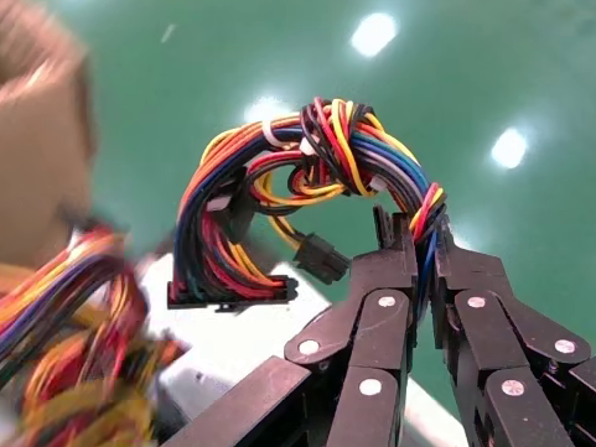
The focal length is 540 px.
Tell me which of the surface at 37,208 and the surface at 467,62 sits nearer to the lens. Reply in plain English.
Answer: The surface at 37,208 is nearer.
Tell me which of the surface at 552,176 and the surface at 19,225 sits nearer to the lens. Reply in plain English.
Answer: The surface at 19,225 is nearer.
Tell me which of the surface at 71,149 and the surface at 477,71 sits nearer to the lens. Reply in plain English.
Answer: The surface at 71,149 is nearer.
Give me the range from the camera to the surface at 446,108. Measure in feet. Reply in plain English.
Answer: Estimated at 7.0 ft.
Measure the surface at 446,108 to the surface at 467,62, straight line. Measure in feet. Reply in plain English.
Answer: My estimate is 1.3 ft.
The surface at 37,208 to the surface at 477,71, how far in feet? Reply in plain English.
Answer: It comes to 7.6 ft.
